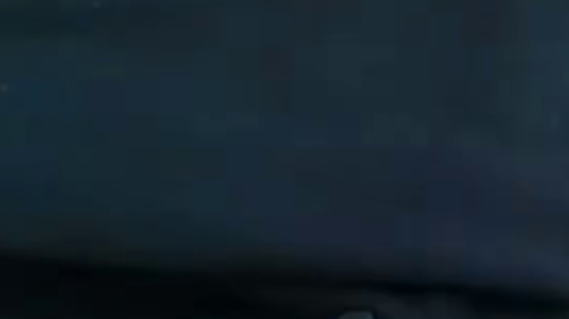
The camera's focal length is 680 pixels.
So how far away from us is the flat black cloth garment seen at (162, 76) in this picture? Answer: 145 millimeters
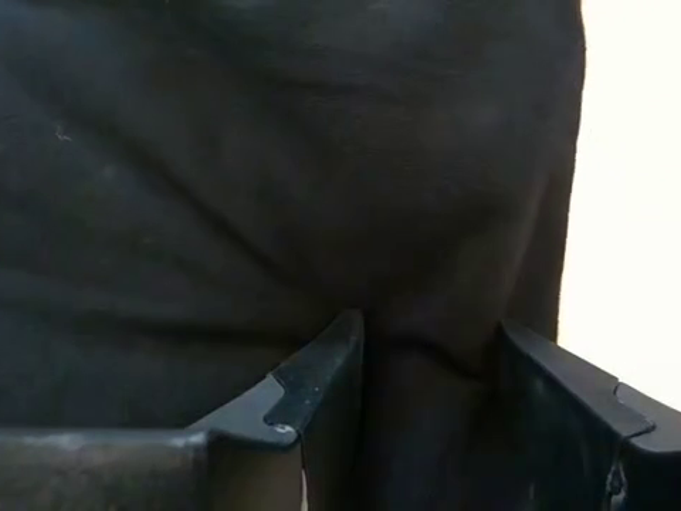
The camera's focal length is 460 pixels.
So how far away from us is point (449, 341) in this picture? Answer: 102 millimeters
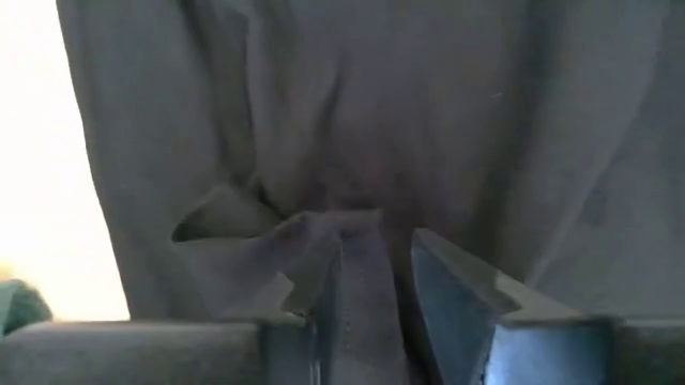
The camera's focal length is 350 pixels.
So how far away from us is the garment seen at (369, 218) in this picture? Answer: 138 millimeters
